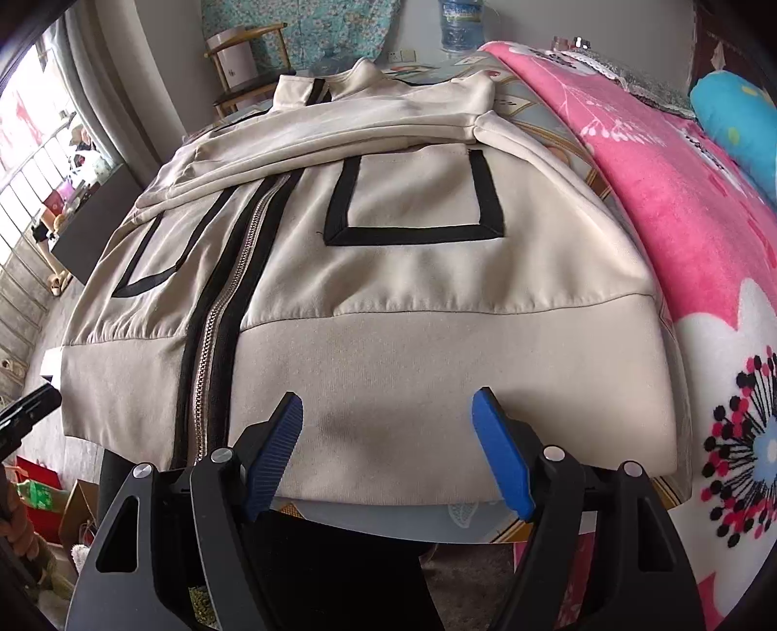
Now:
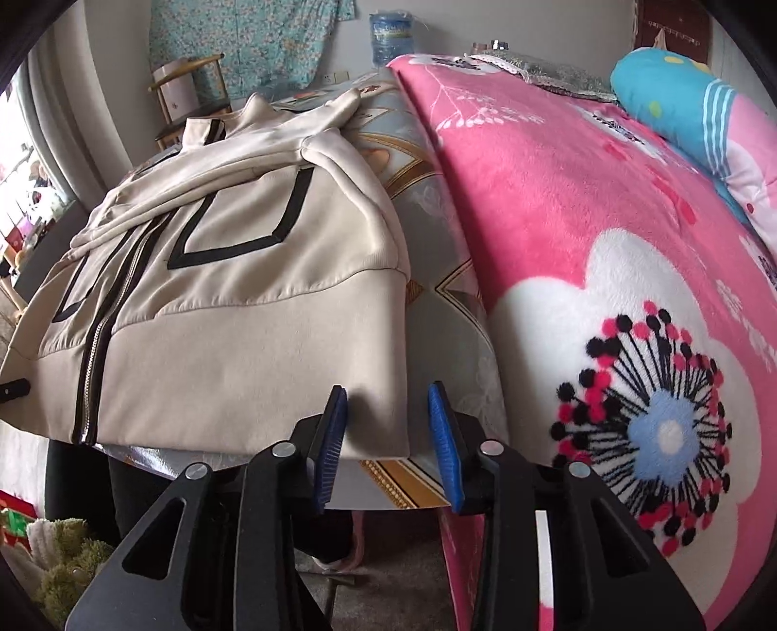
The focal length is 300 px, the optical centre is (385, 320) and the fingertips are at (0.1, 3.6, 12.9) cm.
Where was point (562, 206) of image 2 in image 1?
[717, 250]
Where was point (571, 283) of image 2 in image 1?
[729, 324]
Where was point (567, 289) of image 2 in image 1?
[727, 328]
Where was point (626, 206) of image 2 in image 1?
[748, 254]
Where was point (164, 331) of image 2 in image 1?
[363, 337]
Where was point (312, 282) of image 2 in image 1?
[573, 294]
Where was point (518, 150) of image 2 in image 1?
[671, 179]
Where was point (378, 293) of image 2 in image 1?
[648, 322]
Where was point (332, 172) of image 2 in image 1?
[537, 164]
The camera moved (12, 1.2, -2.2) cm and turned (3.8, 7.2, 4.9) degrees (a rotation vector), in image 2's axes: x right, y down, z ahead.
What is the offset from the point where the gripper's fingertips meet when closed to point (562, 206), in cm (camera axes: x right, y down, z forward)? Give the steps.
Same point in image 1: (717, 250)
Lens distortion: too large to triangulate
Depth ≈ 17.5 cm
Right of the camera ≈ 12.6 cm
Down from the camera ≈ -8.2 cm
Offset = (right, down, depth) - fingertips = (12.6, -8.2, 17.5) - (0.1, 3.6, 12.9) = (12.5, -11.8, 4.6) cm
Between the fingers? no
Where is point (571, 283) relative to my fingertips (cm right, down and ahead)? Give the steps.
Same point in image 1: (729, 324)
Lens distortion: too large to triangulate
Depth ≈ 15.1 cm
Right of the camera ≈ 11.0 cm
Down from the camera ≈ -2.2 cm
Offset = (right, down, depth) - fingertips = (11.0, -2.2, 15.1) - (0.1, 3.6, 12.9) = (10.9, -5.8, 2.2) cm
Between the fingers? no
